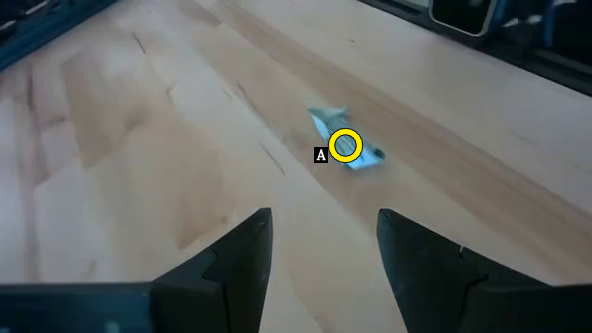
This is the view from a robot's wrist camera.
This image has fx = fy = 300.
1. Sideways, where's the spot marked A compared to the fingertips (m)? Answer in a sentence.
I'd say 0.016 m to the right.
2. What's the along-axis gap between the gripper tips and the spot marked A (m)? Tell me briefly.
0.069 m or so.
